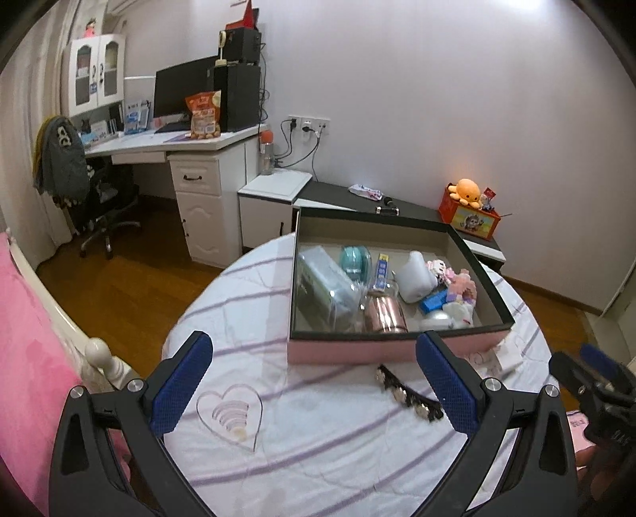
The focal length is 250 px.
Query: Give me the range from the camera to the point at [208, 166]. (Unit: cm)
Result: 95.7 centimetres
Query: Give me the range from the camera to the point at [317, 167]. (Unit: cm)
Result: 139.6 centimetres
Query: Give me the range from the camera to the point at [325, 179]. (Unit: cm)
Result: 143.3 centimetres
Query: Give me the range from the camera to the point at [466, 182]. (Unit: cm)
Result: 104.8 centimetres
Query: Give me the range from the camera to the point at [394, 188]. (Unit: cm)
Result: 135.2 centimetres
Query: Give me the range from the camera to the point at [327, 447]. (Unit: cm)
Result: 17.2 centimetres
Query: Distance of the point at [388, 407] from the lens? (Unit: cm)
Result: 20.6 centimetres
